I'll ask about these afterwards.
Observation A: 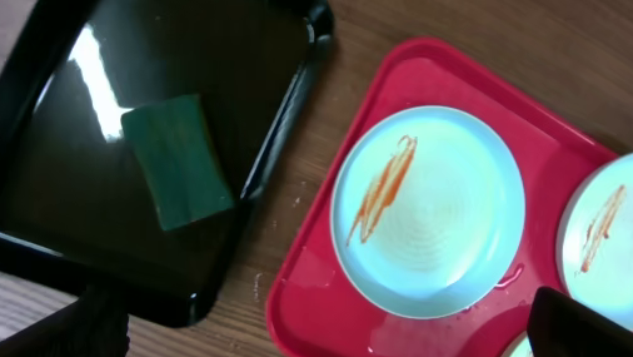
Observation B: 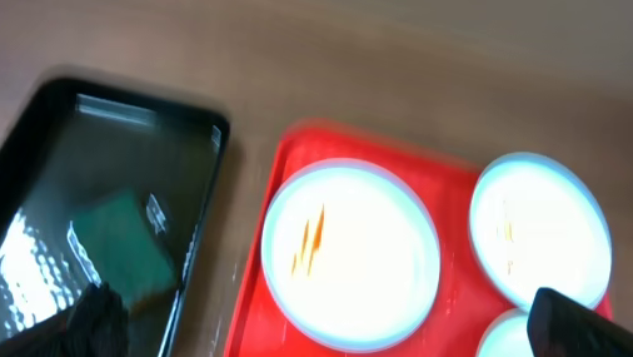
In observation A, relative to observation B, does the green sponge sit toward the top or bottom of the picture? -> top
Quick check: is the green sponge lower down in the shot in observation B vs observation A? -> yes
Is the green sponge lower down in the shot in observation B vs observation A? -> yes
